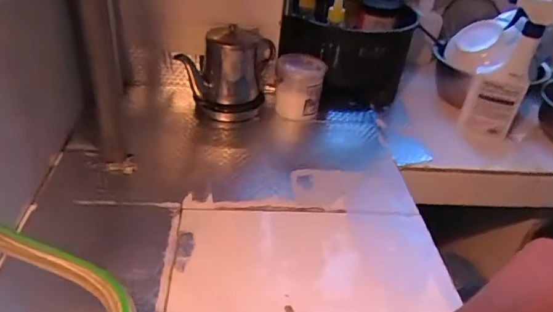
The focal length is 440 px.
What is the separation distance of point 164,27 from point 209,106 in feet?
0.831

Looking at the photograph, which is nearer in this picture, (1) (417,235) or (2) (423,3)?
(1) (417,235)

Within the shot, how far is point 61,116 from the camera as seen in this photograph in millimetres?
669

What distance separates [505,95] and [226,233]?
1.798ft

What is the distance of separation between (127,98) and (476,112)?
634 millimetres

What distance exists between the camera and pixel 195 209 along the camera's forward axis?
581 millimetres

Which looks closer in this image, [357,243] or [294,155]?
[357,243]

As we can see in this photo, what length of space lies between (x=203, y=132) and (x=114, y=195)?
0.199m

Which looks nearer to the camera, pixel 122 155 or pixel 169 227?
pixel 169 227

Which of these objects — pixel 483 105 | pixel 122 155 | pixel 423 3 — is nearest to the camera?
pixel 122 155

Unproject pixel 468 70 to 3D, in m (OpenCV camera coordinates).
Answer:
(0.362, -0.161, 0.838)

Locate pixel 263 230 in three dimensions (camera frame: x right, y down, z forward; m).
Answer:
(-0.016, 0.095, 0.565)

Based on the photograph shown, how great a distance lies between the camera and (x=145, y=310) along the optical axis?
1.494 ft

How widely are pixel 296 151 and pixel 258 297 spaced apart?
365mm

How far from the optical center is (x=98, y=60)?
70.0 cm

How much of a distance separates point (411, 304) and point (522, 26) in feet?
1.675

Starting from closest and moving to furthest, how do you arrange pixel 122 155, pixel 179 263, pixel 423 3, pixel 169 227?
pixel 179 263 → pixel 169 227 → pixel 122 155 → pixel 423 3

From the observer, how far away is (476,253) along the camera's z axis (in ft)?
3.245

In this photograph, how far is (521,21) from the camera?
725 millimetres

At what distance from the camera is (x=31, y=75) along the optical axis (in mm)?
630

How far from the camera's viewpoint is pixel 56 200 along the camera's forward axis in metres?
0.561

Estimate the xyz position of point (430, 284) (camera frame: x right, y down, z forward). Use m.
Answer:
(0.183, 0.153, 0.529)

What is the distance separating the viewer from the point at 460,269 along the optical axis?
98.3 cm
